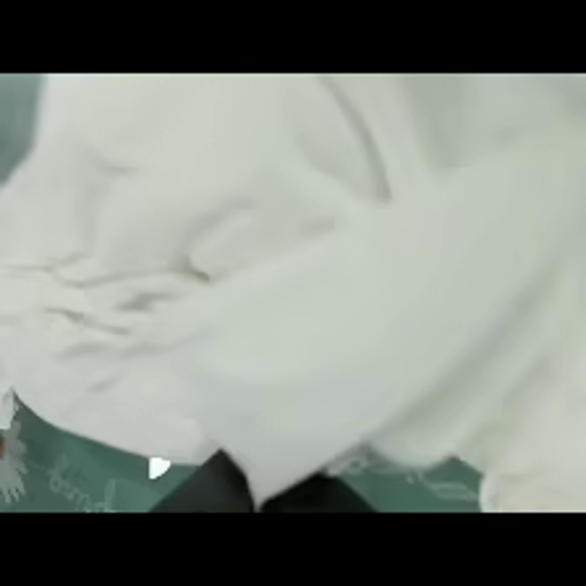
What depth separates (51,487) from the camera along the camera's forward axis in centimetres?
51.4

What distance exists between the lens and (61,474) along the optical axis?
498 millimetres

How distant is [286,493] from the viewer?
5.81 inches

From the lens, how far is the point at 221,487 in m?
0.14

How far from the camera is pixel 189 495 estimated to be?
138 millimetres

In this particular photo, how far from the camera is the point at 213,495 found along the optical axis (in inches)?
5.42

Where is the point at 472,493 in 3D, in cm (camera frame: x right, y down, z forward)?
(9.7, 7.4, 26.7)

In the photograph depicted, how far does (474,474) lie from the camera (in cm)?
26.7

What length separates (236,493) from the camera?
14.1 cm

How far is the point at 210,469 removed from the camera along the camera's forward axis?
15.7 centimetres
